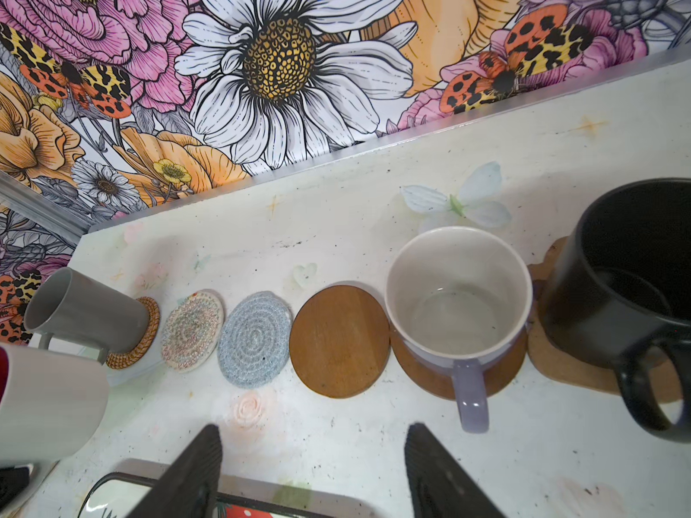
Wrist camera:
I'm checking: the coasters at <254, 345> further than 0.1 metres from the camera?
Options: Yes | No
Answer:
Yes
